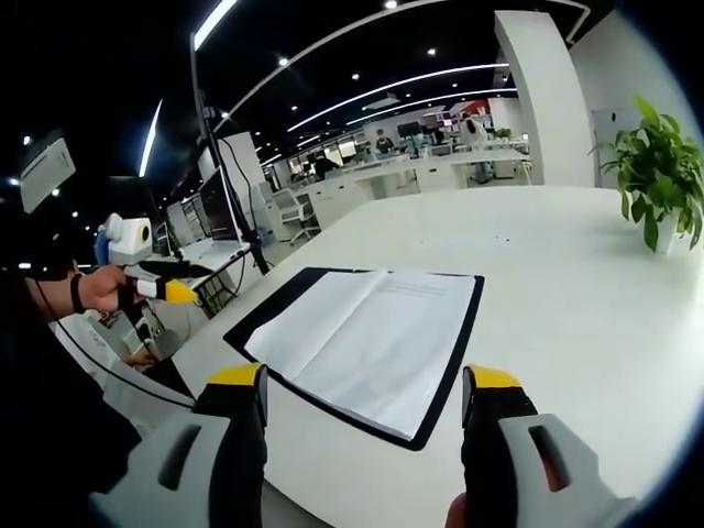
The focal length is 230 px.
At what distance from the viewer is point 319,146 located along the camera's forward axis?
210.94 inches

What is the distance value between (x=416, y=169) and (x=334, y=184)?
108.3 cm

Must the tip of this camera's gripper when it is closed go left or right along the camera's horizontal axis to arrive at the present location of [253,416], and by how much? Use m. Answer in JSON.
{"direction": "left", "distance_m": 0.058}

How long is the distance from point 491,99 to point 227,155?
6.93m

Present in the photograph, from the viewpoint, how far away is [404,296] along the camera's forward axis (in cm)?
40.7

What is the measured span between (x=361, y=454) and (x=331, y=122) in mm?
6441

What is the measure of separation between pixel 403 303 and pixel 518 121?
7424 mm

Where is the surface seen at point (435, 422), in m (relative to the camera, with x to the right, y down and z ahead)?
(0.079, 0.163, 0.199)

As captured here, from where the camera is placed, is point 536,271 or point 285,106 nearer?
point 536,271

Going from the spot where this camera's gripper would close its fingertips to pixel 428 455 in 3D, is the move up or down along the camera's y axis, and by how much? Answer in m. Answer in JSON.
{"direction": "down", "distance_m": 0.123}

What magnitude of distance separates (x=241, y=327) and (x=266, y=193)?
3635 millimetres

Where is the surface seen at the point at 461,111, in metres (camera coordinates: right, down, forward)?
(2.896, -4.527, 5.110)

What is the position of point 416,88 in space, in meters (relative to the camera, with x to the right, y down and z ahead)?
(1.504, -4.875, 4.764)

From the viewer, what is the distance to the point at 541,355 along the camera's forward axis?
0.695 ft

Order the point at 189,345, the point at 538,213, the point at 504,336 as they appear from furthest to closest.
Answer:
the point at 538,213 > the point at 189,345 > the point at 504,336

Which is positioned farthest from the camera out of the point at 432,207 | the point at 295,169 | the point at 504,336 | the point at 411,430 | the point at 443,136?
the point at 295,169

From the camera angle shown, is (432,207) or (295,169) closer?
(432,207)

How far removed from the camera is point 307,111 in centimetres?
449.2

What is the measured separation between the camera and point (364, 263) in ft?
1.93

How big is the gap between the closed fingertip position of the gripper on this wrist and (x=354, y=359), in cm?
19.6

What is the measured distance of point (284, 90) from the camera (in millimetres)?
3338

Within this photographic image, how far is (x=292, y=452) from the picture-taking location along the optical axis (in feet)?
0.67

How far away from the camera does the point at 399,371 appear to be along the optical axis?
26.8cm

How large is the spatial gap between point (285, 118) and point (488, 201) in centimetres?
544.0

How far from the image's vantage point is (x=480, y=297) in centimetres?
34.8

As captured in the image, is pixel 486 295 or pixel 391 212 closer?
pixel 486 295

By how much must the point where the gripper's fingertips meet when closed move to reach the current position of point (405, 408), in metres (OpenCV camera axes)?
(0.044, 0.089, 0.090)
